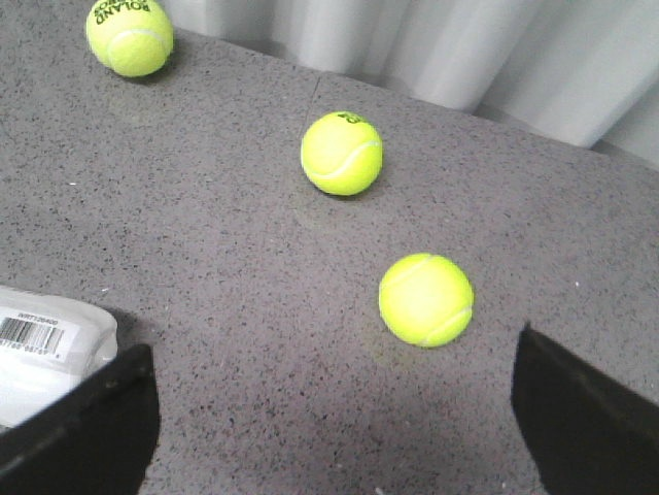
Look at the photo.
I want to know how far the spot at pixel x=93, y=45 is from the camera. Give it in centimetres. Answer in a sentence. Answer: The spot at pixel x=93, y=45 lies at roughly 41.8 centimetres from the camera.
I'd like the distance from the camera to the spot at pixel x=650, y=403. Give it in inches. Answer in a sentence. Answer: In camera coordinates, the spot at pixel x=650, y=403 has a depth of 3.2 inches.
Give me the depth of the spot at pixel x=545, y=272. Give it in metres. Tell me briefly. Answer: The spot at pixel x=545, y=272 sits 0.440 metres from the camera.
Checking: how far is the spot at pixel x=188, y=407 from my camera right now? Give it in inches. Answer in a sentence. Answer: The range from the camera to the spot at pixel x=188, y=407 is 13.1 inches.
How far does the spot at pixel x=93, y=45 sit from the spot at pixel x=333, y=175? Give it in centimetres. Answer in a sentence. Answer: Measured in 3D, the distance from the spot at pixel x=333, y=175 to the spot at pixel x=93, y=45 is 22.5 centimetres.
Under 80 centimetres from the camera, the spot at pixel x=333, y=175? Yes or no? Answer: yes
